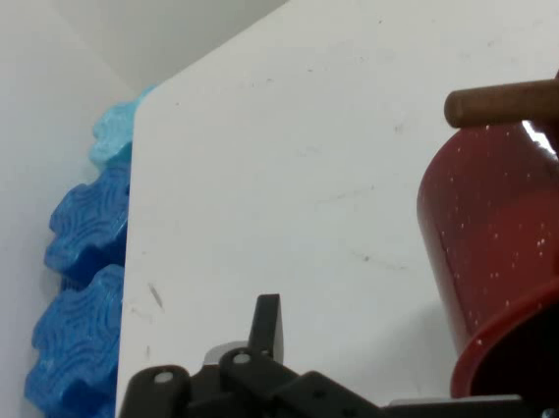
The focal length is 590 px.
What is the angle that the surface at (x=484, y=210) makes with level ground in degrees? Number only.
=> 24
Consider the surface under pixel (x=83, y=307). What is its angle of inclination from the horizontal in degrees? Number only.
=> 1
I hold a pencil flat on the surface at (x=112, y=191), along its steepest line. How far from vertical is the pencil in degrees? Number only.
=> 89
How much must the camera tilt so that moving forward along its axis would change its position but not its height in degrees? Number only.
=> 39
